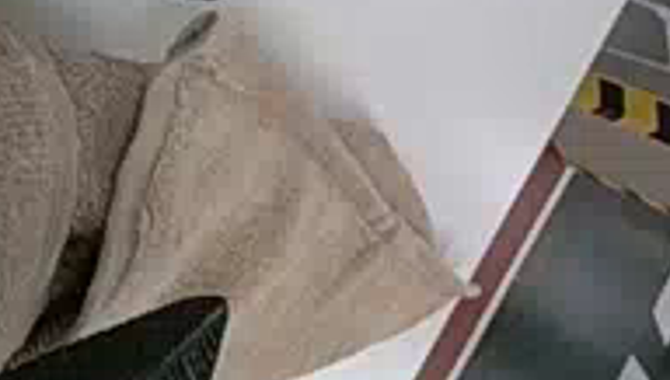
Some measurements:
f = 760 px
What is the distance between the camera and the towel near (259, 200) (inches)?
13

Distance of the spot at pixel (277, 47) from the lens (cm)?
30

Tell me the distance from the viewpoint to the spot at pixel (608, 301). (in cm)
458

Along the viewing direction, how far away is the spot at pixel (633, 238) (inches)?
175

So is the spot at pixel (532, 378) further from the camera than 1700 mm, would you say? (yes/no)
Yes.

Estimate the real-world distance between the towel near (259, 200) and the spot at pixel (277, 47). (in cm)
6

